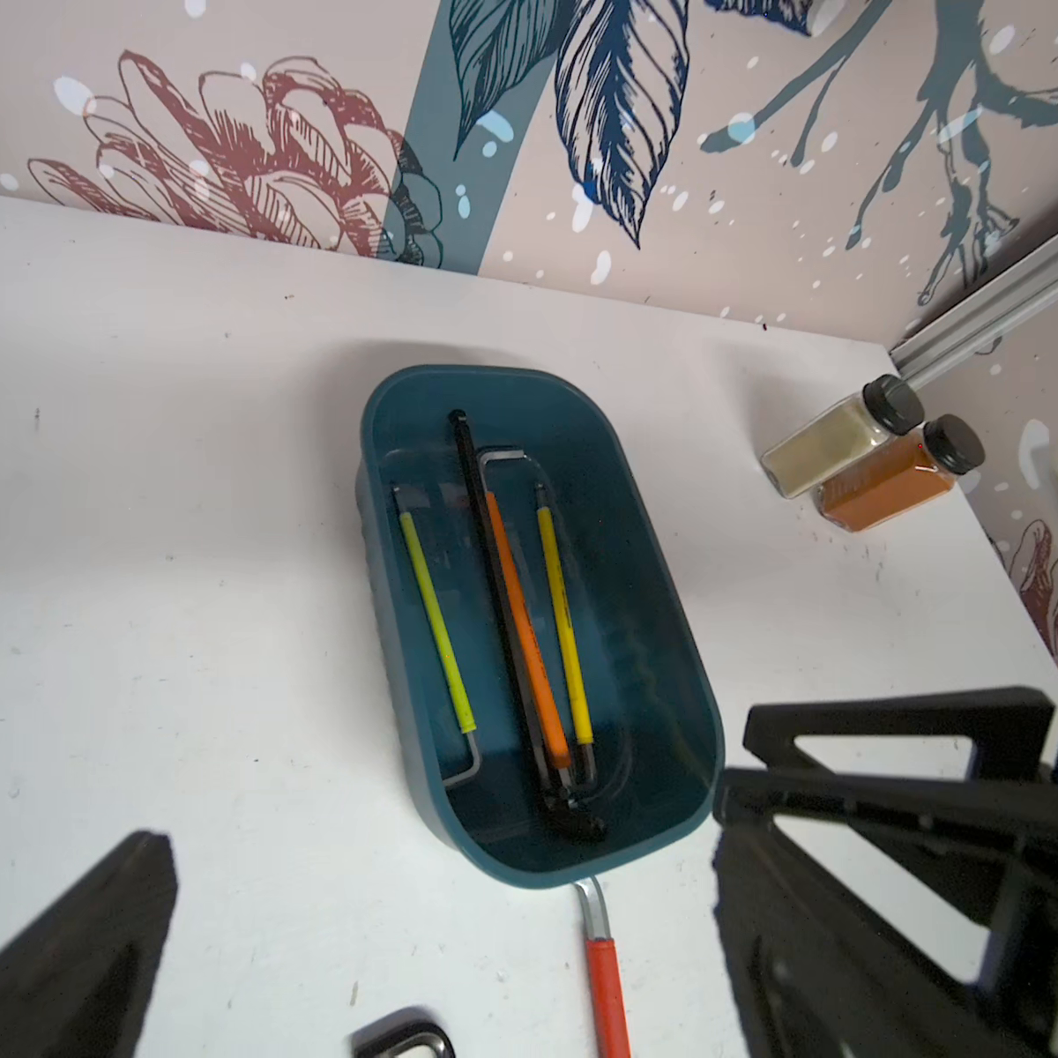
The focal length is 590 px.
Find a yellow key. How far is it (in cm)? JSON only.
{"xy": [562, 622], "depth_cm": 36.4}
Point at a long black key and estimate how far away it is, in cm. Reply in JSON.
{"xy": [494, 567], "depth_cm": 34.3}
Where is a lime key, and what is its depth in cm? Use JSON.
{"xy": [435, 622], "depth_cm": 33.7}
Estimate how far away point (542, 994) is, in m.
0.28
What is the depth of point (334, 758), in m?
0.29
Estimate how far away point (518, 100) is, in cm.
39.6
